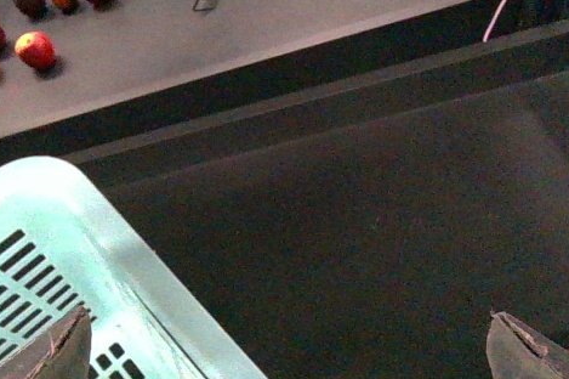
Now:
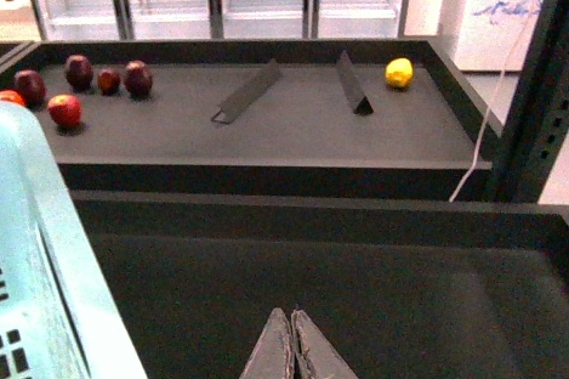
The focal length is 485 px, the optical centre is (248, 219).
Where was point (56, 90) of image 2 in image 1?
[13, 26]
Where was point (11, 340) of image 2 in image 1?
[116, 355]
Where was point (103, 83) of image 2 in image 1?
[59, 1]
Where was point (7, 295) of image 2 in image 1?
[96, 316]
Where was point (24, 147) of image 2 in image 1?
[81, 210]
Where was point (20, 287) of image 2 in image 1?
[104, 305]
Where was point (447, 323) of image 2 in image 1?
[516, 178]
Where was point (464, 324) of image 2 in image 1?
[534, 174]
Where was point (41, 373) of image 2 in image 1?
[158, 378]
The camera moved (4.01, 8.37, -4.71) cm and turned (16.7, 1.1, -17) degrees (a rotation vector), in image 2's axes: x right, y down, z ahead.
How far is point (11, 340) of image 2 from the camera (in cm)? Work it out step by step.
Match in image 1: (116, 355)
Lens distortion: small
Corrected for the turn = (116, 355) rotated by (-16.7, -1.1, 17) degrees = (28, 470)
Parallax in y = 470 - 340 = 130 px
Pixels from centre = 470 - 219 = 251 px
Depth = (focal length * move down - pixels from centre * move ahead) / parallax = (485 * 8.37 - 251 * (-4.71)) / 130 = (4059.45 - (-1182.21)) / 130 = 5241.66 / 130 = 40.3 cm
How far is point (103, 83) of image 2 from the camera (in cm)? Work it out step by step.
Match in image 1: (59, 1)
Lens distortion: small
Corrected for the turn = (59, 1) rotated by (-16.7, -1.1, 17) degrees = (113, 111)
Parallax in y = 111 - 83 = 28 px
Pixels from centre = 111 - 219 = -108 px
Depth = (focal length * move down - pixels from centre * move ahead) / parallax = (485 * 8.37 - (-108) * (-4.71)) / 28 = (4059.45 - 508.68) / 28 = 3550.77 / 28 = 126.8 cm
